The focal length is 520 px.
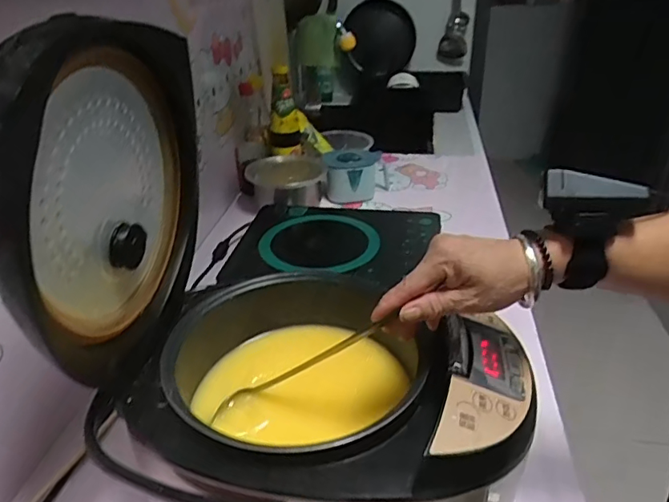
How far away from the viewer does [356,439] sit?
38.0cm

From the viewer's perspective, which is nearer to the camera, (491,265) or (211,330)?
(491,265)

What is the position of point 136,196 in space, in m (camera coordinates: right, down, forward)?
(-0.179, -0.049, 0.471)

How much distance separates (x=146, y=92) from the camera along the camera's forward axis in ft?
1.50

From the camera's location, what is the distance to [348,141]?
4.205 feet

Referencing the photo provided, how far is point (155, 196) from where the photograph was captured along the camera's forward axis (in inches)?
19.67

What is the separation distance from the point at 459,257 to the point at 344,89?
4.588 ft

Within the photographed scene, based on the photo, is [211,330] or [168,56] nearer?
[168,56]

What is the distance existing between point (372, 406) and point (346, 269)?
0.34 m

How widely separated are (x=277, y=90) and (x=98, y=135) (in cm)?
71.5

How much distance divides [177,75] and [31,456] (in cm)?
43.0

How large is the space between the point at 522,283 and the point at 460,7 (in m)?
1.41

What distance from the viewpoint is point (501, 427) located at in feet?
1.27

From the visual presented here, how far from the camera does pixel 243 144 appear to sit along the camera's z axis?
1128mm

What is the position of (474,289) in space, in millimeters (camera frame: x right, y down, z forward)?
(103, 28, 385)

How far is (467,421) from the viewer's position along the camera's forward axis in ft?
1.26

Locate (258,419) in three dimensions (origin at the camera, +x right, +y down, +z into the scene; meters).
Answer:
(-0.070, 0.153, 0.481)

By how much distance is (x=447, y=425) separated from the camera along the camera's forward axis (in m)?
0.38

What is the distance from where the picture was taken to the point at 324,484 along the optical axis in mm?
371

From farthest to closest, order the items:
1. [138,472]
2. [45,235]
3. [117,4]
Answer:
1. [117,4]
2. [138,472]
3. [45,235]

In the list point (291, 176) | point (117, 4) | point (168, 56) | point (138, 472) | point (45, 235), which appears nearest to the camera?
point (45, 235)

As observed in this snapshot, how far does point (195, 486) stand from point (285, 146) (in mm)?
876

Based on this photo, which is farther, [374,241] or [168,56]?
[374,241]
